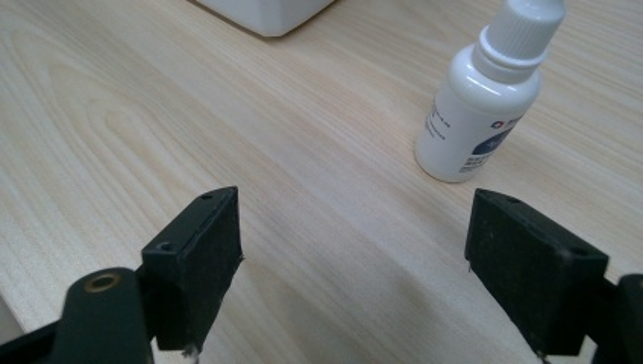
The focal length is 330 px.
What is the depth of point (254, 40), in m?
0.194
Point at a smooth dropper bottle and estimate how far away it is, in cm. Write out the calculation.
Pixel: (487, 93)
Opposite edges: (450, 65), (529, 104)
Size in the image = sqrt((529 - 450)^2 + (104 - 65)^2) = 88 px
True size ≈ 2.8 cm
Distance = focal length * true size / size in the image = 330 * 2.8 / 88 = 10.5 cm
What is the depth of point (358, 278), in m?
0.125
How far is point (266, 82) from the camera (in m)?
0.176
